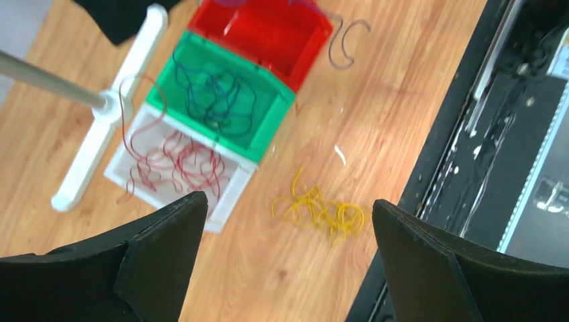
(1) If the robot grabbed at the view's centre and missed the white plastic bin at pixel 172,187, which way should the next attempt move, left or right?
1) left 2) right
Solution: 1
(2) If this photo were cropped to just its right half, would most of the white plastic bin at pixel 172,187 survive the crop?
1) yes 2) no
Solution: 2
